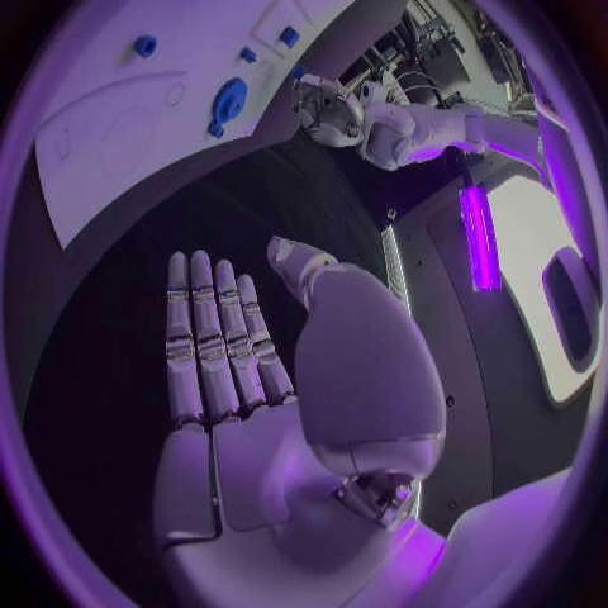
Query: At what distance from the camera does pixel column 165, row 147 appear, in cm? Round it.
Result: Pixel column 165, row 147 sits about 14 cm away.
